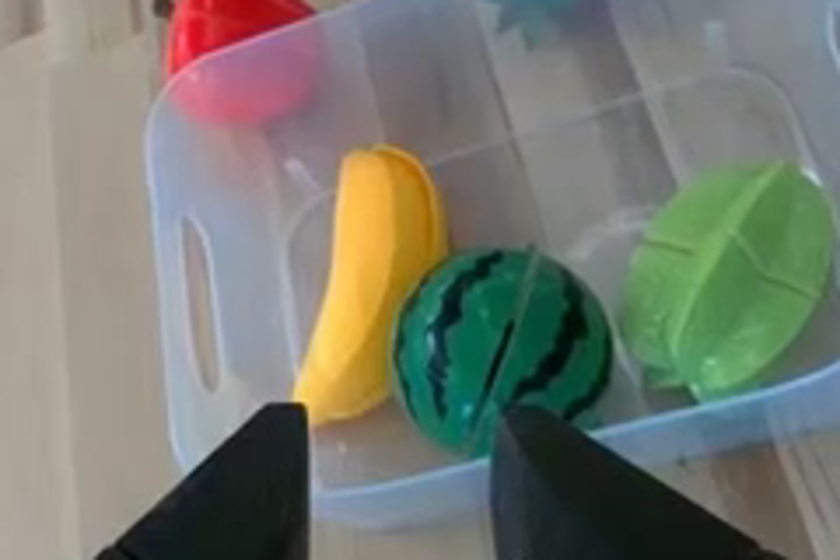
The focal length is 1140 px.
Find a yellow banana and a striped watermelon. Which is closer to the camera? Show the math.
Yellow banana: at (390, 225), depth ~ 34.4 cm
Striped watermelon: at (498, 327), depth ~ 31.0 cm
Comparison: 31.0 < 34.4
Answer: striped watermelon
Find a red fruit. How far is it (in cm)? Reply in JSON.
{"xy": [232, 5], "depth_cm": 39.8}
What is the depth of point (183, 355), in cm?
39.2
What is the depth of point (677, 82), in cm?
37.0
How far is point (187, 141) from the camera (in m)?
0.408
